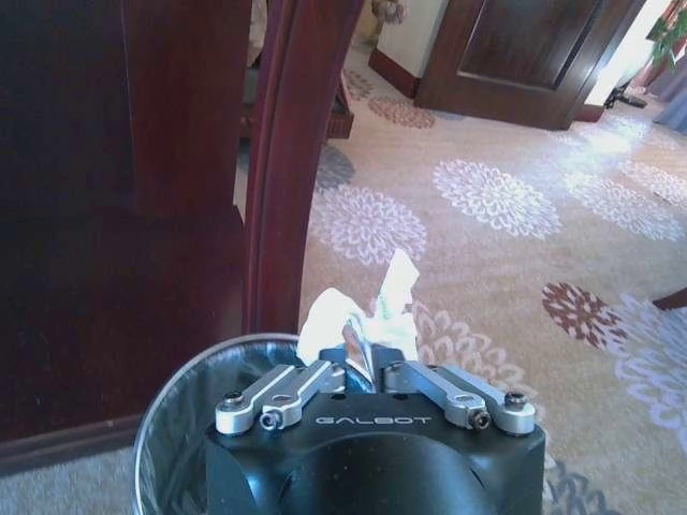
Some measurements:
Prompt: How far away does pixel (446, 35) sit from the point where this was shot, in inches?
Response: 67 in

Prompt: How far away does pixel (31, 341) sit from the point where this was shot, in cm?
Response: 55 cm

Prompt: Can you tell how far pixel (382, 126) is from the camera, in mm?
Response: 1593 mm

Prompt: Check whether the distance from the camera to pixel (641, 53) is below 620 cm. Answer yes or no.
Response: yes

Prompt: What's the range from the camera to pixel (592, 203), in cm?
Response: 152 cm

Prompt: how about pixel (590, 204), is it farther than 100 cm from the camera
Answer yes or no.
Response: yes

